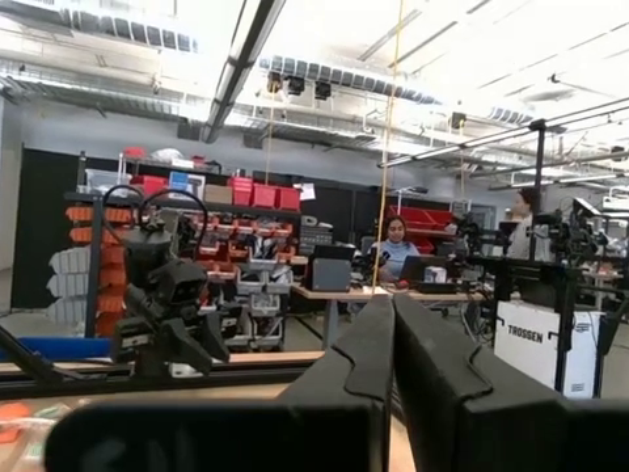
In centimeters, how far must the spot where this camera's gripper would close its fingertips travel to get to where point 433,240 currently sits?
481.8

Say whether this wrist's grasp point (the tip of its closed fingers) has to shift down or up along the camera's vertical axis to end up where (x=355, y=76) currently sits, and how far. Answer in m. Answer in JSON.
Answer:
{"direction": "up", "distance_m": 1.584}

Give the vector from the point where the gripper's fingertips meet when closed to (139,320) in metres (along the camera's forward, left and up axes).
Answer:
(0.432, 0.234, -0.086)

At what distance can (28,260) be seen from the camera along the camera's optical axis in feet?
12.857

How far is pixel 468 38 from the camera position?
12.285 feet

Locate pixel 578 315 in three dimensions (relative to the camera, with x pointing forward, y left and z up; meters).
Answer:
(2.187, -1.441, -0.434)

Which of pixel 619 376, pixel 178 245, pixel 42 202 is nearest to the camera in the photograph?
pixel 178 245

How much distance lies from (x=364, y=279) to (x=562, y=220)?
1.283 m

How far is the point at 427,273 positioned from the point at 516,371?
2.983 metres

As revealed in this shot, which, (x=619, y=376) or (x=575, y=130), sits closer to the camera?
(x=619, y=376)

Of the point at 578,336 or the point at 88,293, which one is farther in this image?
the point at 88,293

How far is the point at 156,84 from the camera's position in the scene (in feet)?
14.651

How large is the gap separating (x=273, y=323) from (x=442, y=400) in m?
2.408

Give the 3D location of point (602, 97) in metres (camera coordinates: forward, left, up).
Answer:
(4.448, -3.205, 1.541)

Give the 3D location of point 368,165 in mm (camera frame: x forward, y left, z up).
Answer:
(5333, -698, 885)

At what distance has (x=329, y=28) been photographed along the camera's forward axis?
12.289 ft

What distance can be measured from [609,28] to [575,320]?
2767 mm

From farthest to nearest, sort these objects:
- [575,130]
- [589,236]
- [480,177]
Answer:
[480,177] > [575,130] > [589,236]

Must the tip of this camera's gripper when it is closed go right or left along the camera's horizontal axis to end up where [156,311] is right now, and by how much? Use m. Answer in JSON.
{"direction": "left", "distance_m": 0.229}

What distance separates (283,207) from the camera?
244.7 cm

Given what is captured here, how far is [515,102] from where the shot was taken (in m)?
4.762

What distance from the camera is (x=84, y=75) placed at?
4.390 metres

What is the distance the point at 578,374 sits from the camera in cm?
221.0

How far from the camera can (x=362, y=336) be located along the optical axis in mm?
79

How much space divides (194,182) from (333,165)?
3.063 m

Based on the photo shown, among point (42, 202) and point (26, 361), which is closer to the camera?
point (26, 361)

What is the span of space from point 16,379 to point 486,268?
2538 millimetres
